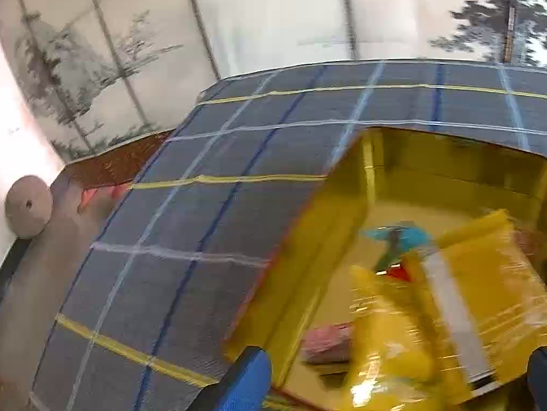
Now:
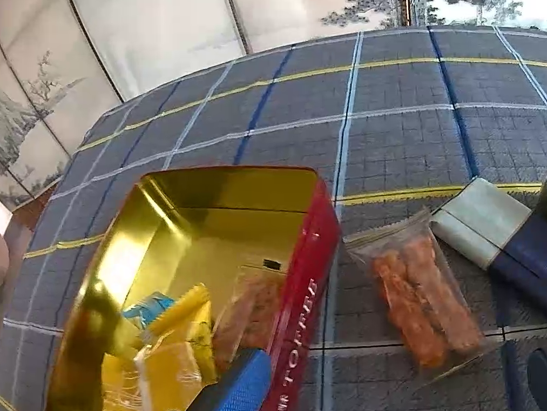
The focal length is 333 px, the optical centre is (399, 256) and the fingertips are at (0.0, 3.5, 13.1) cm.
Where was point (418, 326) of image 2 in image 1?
out of view
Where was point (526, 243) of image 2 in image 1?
out of view
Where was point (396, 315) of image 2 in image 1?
out of view
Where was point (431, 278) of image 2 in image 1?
out of view
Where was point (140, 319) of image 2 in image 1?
[399, 238]
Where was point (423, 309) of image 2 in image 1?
out of view
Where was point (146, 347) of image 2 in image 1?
[435, 254]
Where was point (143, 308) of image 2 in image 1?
[400, 229]
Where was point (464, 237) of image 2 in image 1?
out of view
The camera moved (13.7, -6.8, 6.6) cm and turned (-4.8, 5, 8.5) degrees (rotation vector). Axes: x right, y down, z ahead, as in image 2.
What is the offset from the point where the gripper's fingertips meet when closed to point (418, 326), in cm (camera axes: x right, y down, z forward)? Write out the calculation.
Same point in image 1: out of view, so can't triangulate
Estimated depth ≈ 16.9 cm
Right of the camera = (x - centre x) * depth / focal length = (418 - 399) * 16.9 / 333 = 1.0 cm
Down from the camera = (y - centre y) * depth / focal length = (326 - 256) * 16.9 / 333 = 3.6 cm
Offset = (right, down, depth) - fingertips = (1.0, 3.6, 16.9) - (0.0, 3.5, 13.1) = (1.0, 0.1, 3.8) cm
Between the fingers? no
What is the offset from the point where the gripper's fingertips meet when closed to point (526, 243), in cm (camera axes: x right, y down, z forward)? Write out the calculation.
Same point in image 1: out of view, so can't triangulate
Estimated depth ≈ 19.1 cm
Right of the camera ≈ 7.7 cm
Down from the camera ≈ -0.8 cm
Offset = (right, down, depth) - fingertips = (7.7, -0.8, 19.1) - (0.0, 3.5, 13.1) = (7.7, -4.3, 6.0) cm
Between the fingers? no
